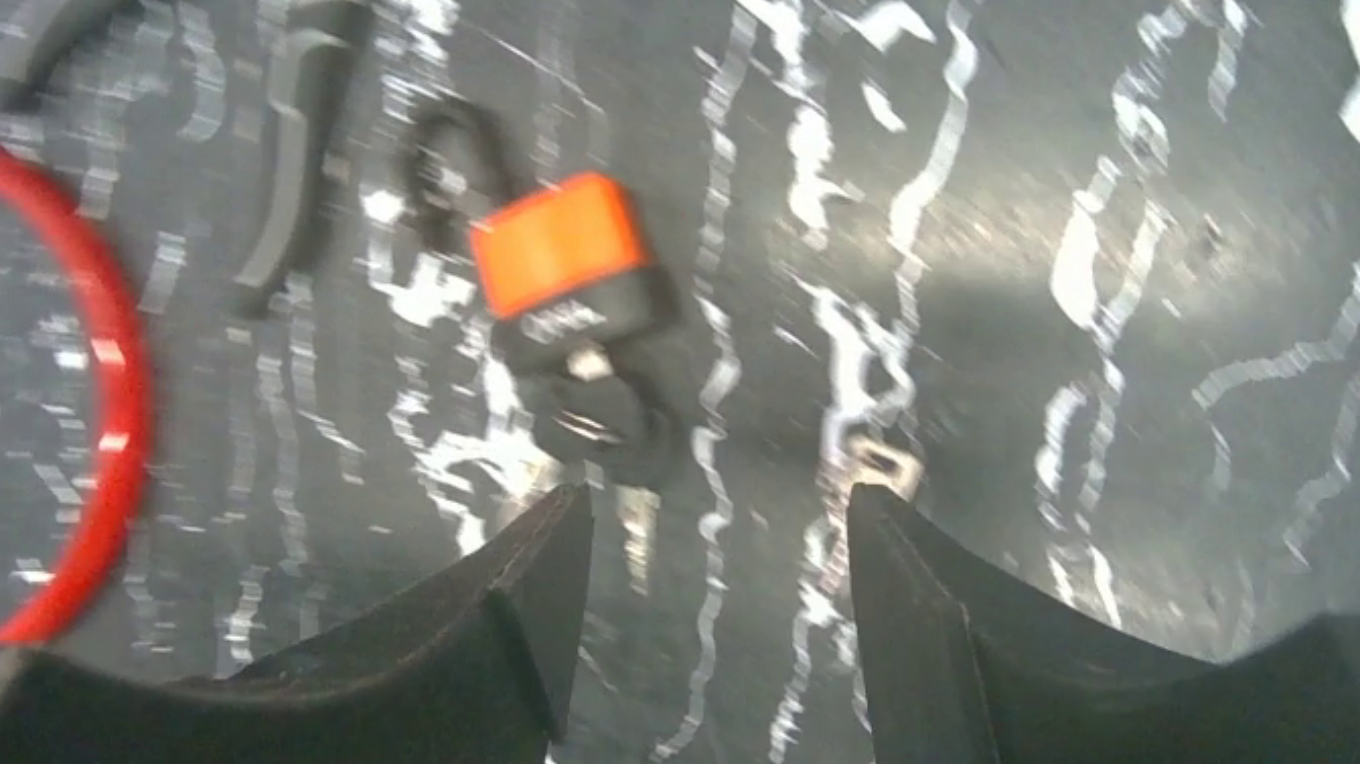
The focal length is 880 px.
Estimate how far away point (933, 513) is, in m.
0.229
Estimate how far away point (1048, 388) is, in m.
0.219
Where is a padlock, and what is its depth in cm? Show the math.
Pixel: (570, 278)
Edge pixels: (488, 306), (643, 240)
Span in the image = sqrt((643 - 488)**2 + (306 - 240)**2) = 168 px
True span ~ 4.5 cm
Distance from the camera = focal length * true span / span in the image = 880 * 4.5 / 168 = 23.6 cm
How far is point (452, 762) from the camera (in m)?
0.073
